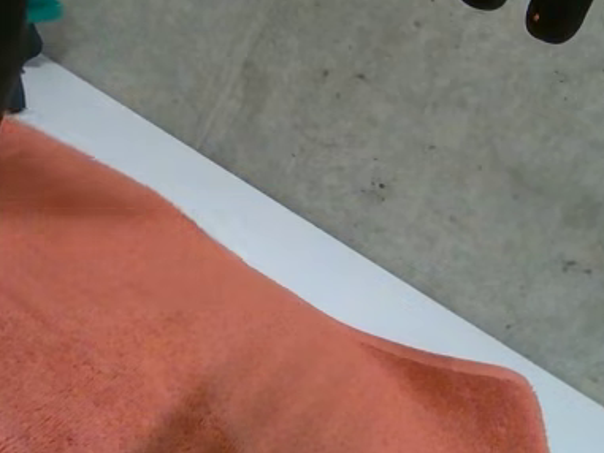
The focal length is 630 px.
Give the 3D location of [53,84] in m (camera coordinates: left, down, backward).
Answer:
(0.284, -0.162, -0.698)

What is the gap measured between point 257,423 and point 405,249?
0.363 metres

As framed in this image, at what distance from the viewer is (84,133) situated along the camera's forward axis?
2.004ft

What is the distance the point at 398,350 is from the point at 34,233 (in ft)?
0.882

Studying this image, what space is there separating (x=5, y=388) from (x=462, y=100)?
19.30 inches

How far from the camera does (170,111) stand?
735 mm

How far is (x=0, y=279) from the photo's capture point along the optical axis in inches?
14.20

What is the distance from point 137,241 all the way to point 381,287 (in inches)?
10.77

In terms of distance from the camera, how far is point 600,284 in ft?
2.038

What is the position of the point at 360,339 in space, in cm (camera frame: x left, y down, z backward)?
(-4.4, 8.4, -47.6)

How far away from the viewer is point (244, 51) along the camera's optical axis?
0.689m

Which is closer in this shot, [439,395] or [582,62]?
[439,395]

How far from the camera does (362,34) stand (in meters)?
0.643

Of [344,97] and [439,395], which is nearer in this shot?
[439,395]

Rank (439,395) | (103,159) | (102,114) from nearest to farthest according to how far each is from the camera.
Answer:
(439,395)
(103,159)
(102,114)

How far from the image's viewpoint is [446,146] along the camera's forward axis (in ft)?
2.100

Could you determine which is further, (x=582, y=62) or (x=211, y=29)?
(x=211, y=29)

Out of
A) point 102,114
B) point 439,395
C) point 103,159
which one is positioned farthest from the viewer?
point 102,114

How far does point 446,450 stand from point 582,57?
15.29 inches

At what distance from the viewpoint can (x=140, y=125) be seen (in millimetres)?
714

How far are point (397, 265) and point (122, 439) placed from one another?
0.431 m

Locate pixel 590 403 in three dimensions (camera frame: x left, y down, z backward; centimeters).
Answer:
(-28.7, 17.5, -63.7)

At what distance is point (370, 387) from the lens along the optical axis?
0.430 meters
